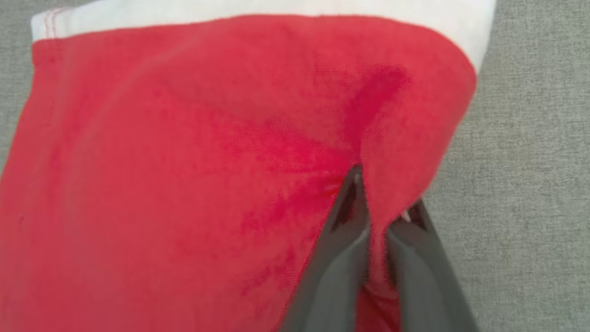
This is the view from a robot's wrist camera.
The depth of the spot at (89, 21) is 16.7 centimetres.
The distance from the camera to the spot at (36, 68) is 17.1 centimetres.
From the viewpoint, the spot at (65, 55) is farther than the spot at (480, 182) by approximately 3.1 centimetres.
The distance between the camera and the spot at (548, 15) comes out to 13.6 centimetres.
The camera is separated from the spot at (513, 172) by 13.6 centimetres.
